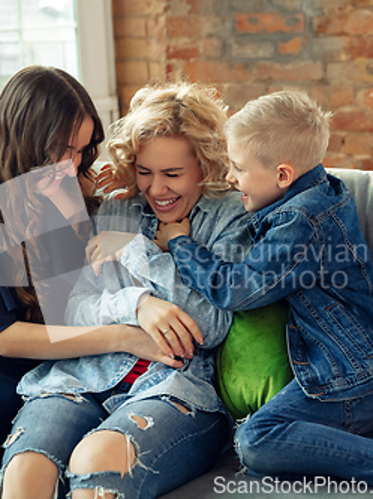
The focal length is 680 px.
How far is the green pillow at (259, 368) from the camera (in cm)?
134.5
